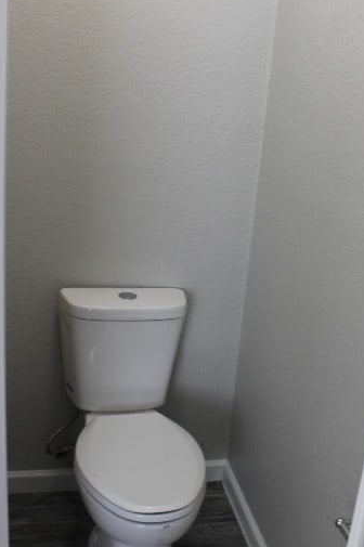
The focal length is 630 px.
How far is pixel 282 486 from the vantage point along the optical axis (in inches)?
70.7

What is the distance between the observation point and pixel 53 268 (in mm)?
1981

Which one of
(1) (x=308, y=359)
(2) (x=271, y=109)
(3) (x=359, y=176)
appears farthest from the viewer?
(2) (x=271, y=109)

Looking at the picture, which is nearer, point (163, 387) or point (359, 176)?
point (359, 176)

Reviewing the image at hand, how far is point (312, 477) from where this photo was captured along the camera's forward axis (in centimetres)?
158

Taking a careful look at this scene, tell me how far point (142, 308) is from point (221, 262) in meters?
0.34

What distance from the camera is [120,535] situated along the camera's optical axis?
63.2 inches

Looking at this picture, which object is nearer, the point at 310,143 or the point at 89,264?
the point at 310,143

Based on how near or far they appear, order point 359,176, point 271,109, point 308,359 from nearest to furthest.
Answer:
point 359,176
point 308,359
point 271,109

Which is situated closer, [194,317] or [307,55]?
[307,55]

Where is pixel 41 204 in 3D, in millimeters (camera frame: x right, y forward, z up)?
(-424, 1914, 210)

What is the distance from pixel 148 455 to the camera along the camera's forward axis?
1.75 metres

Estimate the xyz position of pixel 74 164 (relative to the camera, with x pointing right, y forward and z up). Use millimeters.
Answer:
(-324, 1898, 329)

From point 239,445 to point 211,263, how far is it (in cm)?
65

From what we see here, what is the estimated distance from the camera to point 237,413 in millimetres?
2220

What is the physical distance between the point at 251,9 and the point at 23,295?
112 cm

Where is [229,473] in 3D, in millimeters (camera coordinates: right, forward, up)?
(172, 2300, -730)

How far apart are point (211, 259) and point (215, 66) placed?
612 millimetres

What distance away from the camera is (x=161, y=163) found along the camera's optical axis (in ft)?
6.42

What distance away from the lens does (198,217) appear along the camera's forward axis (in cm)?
204

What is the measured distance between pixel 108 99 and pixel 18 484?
52.3 inches

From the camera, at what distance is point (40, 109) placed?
1.83m

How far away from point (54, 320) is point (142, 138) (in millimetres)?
641
